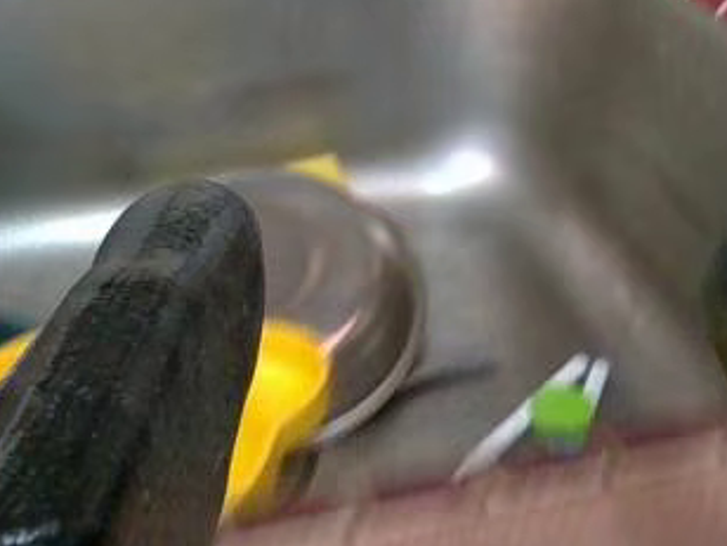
Check whether pixel (357, 421) lies at a greater depth than pixel (579, 239). Return a boolean.

False

Which is closest to the camera between pixel (204, 145) and pixel (378, 450)?

Pixel (378, 450)

How far is pixel (416, 211) from where the picture was taken?

Roughly 18.1 inches

Depth reading at pixel (562, 263)?

Roughly 17.1 inches

